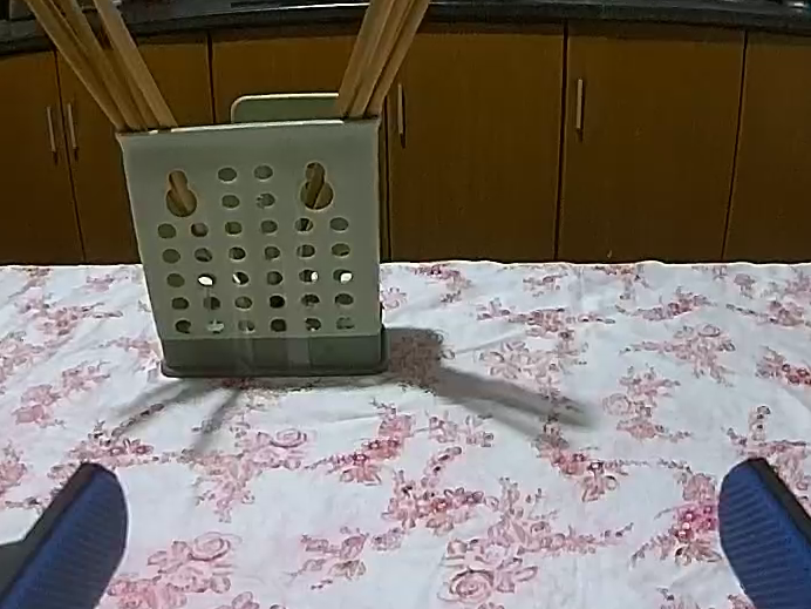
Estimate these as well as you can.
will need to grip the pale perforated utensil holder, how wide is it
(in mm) 128 millimeters.
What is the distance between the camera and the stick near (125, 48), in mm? 302 millimeters.
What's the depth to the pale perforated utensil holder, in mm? 376 millimeters.
